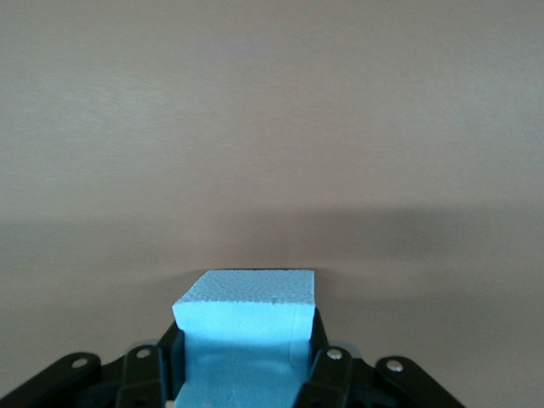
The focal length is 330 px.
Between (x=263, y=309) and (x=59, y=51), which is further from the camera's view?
(x=59, y=51)

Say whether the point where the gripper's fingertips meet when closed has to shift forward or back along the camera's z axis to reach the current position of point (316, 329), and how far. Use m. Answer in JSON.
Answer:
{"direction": "back", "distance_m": 0.030}

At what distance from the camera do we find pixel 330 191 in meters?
0.188

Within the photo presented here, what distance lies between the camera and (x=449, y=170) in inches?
7.36

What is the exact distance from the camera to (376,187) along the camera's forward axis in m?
0.188

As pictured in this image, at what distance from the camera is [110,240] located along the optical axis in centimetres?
19.0

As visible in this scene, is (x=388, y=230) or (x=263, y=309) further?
(x=388, y=230)

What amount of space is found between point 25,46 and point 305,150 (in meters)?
0.163

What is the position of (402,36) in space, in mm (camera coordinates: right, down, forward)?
(70, -92, 179)

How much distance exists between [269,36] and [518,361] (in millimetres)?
242

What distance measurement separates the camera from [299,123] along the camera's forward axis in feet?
0.602

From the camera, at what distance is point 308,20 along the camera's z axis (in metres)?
0.178

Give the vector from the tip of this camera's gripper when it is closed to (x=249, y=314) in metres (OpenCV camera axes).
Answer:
(0.001, -0.017, -0.034)

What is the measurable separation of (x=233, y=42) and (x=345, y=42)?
6.1 cm

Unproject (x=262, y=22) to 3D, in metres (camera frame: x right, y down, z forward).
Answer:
(-0.007, -0.100, 0.178)

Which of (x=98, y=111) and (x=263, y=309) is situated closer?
(x=263, y=309)

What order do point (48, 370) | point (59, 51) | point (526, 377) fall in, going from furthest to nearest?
1. point (526, 377)
2. point (59, 51)
3. point (48, 370)

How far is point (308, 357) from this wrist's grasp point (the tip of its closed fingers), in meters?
0.044

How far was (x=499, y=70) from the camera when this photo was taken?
18.1 centimetres

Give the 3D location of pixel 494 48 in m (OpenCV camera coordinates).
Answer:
(0.122, -0.087, 0.180)

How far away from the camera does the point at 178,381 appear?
125 millimetres

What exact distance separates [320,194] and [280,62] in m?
0.076

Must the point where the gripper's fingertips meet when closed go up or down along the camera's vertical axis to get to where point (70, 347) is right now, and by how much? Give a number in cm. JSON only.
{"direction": "down", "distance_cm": 2.6}

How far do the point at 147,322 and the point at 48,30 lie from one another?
0.173 meters

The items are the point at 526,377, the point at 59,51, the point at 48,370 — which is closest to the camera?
the point at 48,370

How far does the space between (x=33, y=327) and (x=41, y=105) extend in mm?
130

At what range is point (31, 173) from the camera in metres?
0.185
